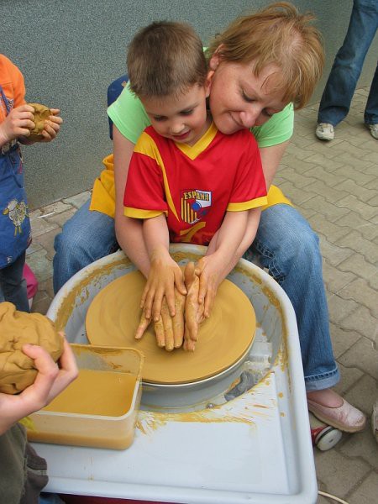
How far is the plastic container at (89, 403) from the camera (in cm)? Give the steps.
Edge pixels: (23, 420), (136, 420)
Physical size ≈ 25.1 cm
Apparent size = 136 - 23 = 113 px
Focal length ≈ 470 px
Depth = focal length × physical size / apparent size = 470 × 25.1 / 113 = 104.4 cm
